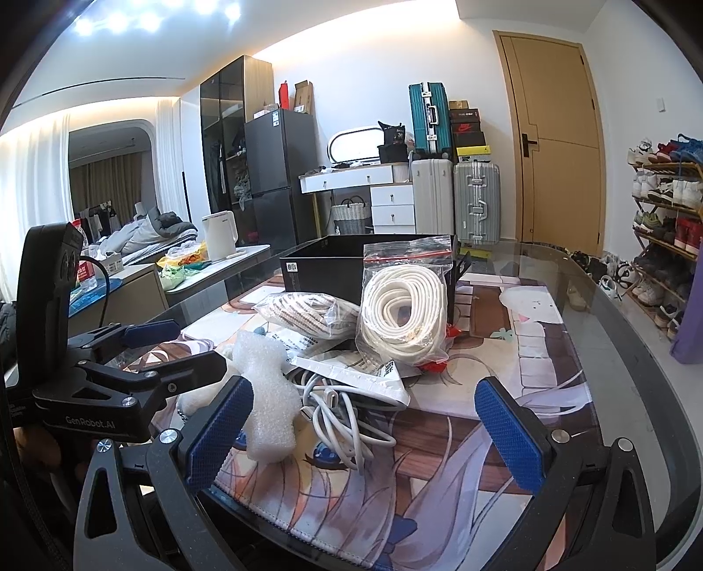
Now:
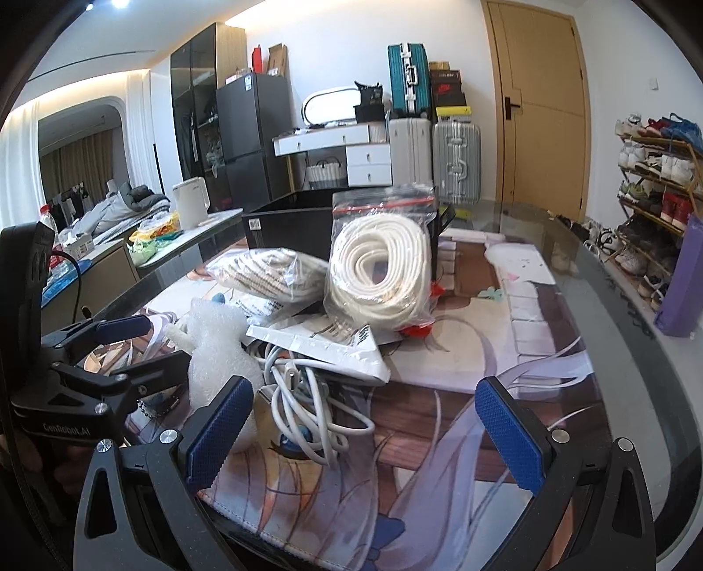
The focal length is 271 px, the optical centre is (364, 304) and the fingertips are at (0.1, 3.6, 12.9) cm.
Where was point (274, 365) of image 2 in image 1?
[313, 390]
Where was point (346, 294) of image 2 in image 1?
[375, 334]
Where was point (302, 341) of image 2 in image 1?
[338, 371]
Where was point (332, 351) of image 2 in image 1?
[363, 379]
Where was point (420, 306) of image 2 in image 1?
[436, 346]
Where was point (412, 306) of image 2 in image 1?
[430, 345]
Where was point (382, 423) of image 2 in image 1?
[401, 442]
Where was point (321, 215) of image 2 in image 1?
[352, 262]
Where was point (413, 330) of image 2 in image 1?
[430, 366]
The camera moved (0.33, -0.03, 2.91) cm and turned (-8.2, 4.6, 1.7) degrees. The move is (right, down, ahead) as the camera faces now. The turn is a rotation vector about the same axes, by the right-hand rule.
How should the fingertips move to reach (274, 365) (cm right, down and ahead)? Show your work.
Match in image 1: (313, 390)
Lens distortion: too large to triangulate
Estimated depth ~ 13.2 cm
Right of the camera ~ -4.7 cm
Down from the camera ~ 3.1 cm
Offset = (right, down, depth) - fingertips = (-4.7, 3.1, 13.2) - (0.1, 3.6, 12.9) = (-4.8, -0.5, 0.3) cm
If I closed now, would that point be between the fingertips? maybe
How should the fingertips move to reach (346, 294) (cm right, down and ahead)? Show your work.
Match in image 1: (375, 334)
Lens distortion: small
Corrected for the turn = (375, 334) rotated by (8.2, -4.6, -1.7) degrees = (354, 295)
Shift in x = 354 - 346 = 8 px, too small to triangulate
Estimated depth ~ 15.7 cm
Right of the camera = (x - centre x) * depth / focal length = (346 - 364) * 15.7 / 271 = -1.0 cm
Down from the camera = (y - centre y) * depth / focal length = (294 - 304) * 15.7 / 271 = -0.6 cm
Offset = (right, down, depth) - fingertips = (-1.0, -0.6, 15.7) - (0.1, 3.6, 12.9) = (-1.1, -4.2, 2.8) cm
If I closed now, would that point be between the fingertips? no
